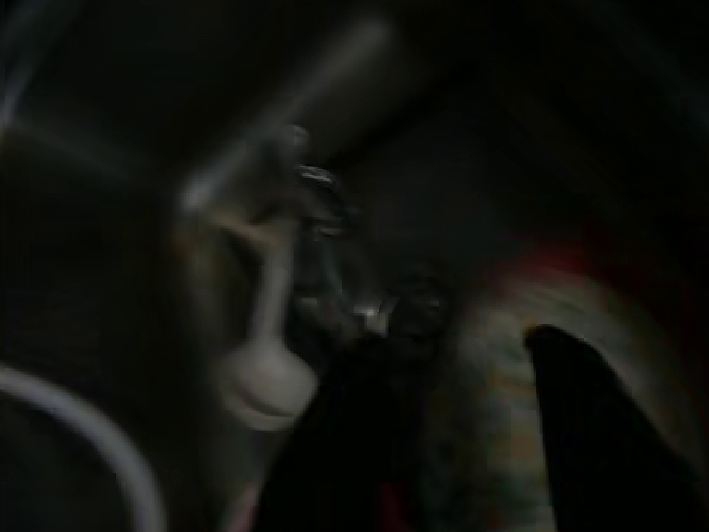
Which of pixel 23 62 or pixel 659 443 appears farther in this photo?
pixel 23 62

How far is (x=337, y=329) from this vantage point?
1.357 ft

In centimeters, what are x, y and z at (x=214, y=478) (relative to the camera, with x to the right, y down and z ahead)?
(-8.9, 13.6, 39.8)

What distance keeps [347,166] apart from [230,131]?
0.117 metres

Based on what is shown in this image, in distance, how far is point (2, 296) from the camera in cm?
38.2

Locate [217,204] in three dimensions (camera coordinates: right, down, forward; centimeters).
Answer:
(-11.1, -5.1, 51.2)

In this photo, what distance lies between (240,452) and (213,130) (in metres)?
0.261

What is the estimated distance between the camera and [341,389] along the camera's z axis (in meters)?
0.087

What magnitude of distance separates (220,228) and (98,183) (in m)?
0.096

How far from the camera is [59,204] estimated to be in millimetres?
448

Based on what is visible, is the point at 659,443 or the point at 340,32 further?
the point at 340,32

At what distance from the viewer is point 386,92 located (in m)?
0.457

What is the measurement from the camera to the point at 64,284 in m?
0.421

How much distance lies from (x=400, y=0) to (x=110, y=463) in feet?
1.222

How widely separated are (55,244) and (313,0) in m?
0.255

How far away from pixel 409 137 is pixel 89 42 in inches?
9.01

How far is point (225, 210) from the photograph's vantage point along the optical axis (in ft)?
1.664

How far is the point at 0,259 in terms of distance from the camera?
395 millimetres

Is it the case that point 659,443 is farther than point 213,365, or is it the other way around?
point 213,365

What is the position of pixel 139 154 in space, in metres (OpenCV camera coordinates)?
(-0.171, -0.089, 0.501)

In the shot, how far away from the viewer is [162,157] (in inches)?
20.09
